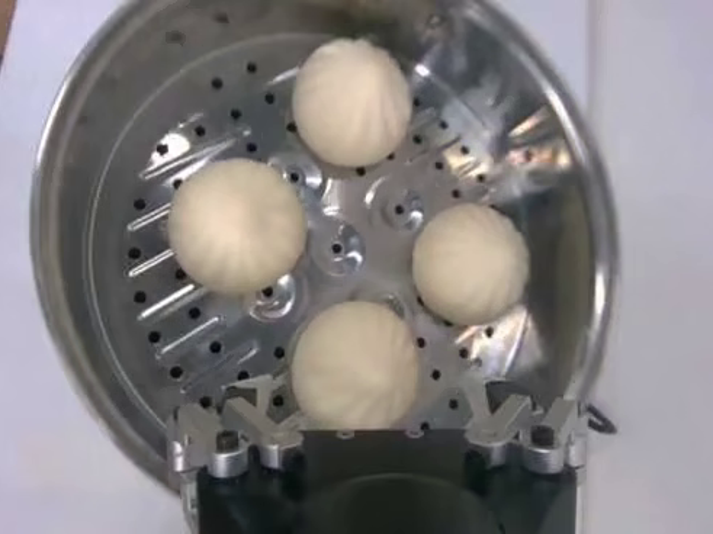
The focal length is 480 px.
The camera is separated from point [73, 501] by 35.6 centimeters.
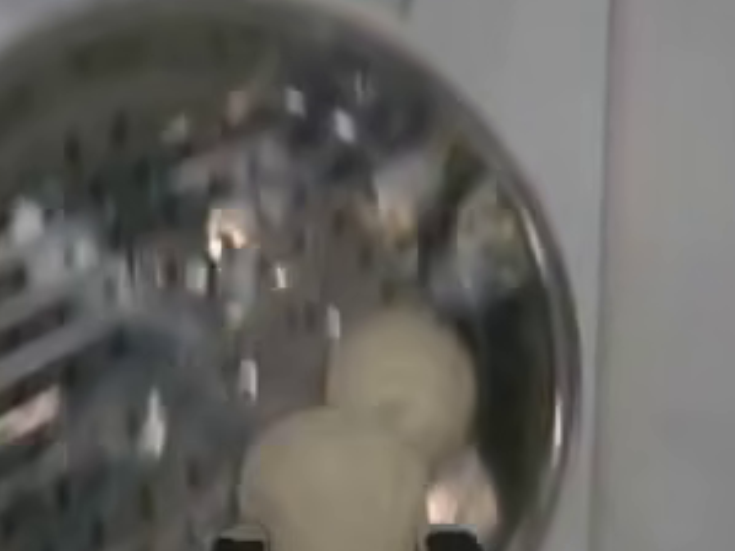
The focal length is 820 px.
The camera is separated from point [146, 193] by 38.1 centimeters.
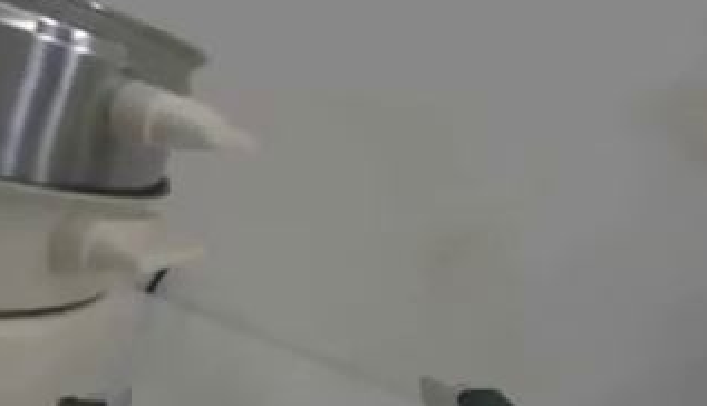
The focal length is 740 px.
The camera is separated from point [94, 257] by 29.6 centimeters.
